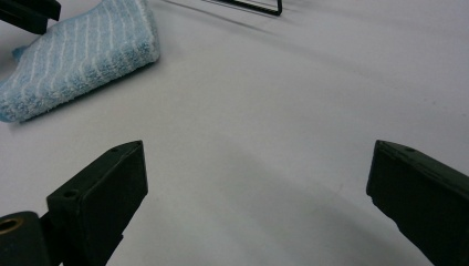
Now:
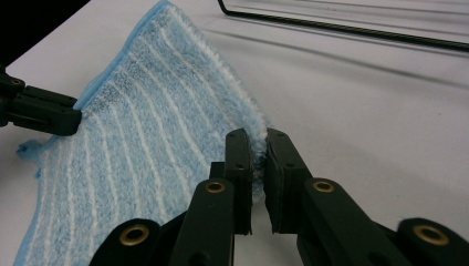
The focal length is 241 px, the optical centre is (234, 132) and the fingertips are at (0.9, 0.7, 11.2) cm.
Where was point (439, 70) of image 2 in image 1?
[256, 22]
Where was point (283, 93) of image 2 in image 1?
[176, 31]
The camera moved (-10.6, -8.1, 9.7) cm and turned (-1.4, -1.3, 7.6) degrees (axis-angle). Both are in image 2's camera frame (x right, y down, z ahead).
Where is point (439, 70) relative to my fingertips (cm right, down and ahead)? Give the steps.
Match in image 1: (256, 22)
Lens distortion: small
Corrected for the turn = (256, 22) rotated by (1.4, 1.3, -7.6) degrees = (246, 12)
Disparity in x = 246 − 439 = -193 px
Pixels from centre = 246 − 234 = 12 px
Depth = (focal length × move right − pixels from centre × move ahead) ÷ disparity = (241 × (-10.6) − 12 × 9.7) ÷ (-193) = (-2554.6 − 116.4) ÷ (-193) = -2671 ÷ (-193) = 13.8 cm
Right of the camera ≈ 11.9 cm
Down from the camera ≈ -3.6 cm
From the fingertips = (right, down, depth) − fingertips = (11.9, -3.6, 13.8) − (0.9, 0.7, 11.2) = (11.0, -4.3, 2.6) cm
Between the fingers? no
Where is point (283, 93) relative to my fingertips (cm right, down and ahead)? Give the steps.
Match in image 1: (176, 31)
Lens distortion: small
Corrected for the turn = (176, 31) rotated by (1.4, 1.3, -7.6) degrees = (168, 33)
Disparity in x = 168 − 283 = -115 px
Pixels from centre = 168 − 234 = -66 px
Depth = (focal length × move right − pixels from centre × move ahead) ÷ disparity = (241 × (-10.6) − (-66) × 9.7) ÷ (-115) = (-2554.6 − (-640.2)) ÷ (-115) = -1914.4 ÷ (-115) = 16.6 cm
Right of the camera = (x − centre x) × depth ÷ focal length = (283 − 234) × 16.6 ÷ 241 = 3.4 cm
Down from the camera = (y − centre y) × depth ÷ focal length = (93 − 132) × 16.6 ÷ 241 = -2.7 cm
From the fingertips = (right, down, depth) − fingertips = (3.4, -2.7, 16.6) − (0.9, 0.7, 11.2) = (2.5, -3.4, 5.4) cm
Between the fingers? no
